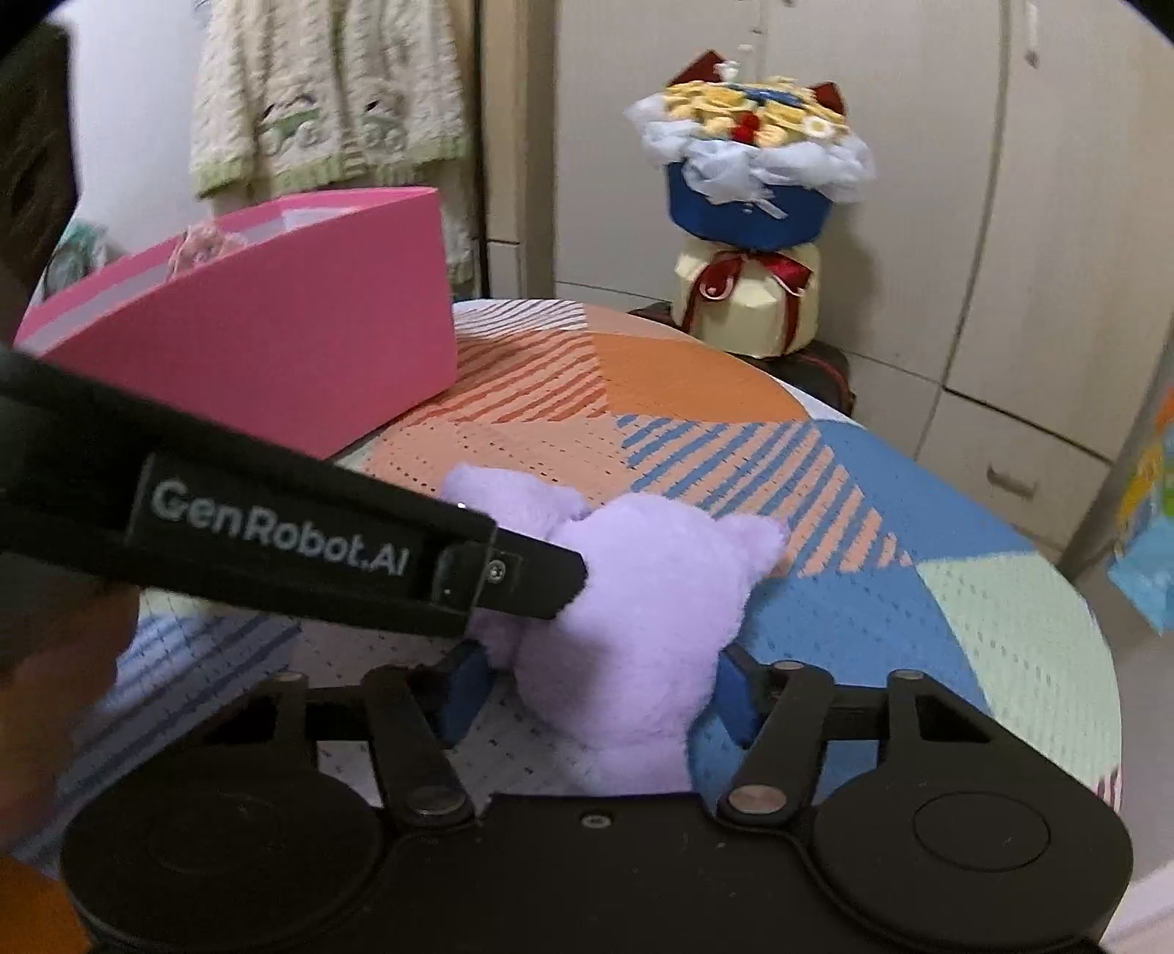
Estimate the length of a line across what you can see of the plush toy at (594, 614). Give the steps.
Physical size ≈ 7.8 cm
Edge pixels: (567, 777), (615, 498)
Size in pixels = √((615 - 567)² + (777 - 498)²) = 283 px
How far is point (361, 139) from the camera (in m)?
0.78
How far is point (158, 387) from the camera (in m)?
0.15
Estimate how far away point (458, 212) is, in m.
1.06
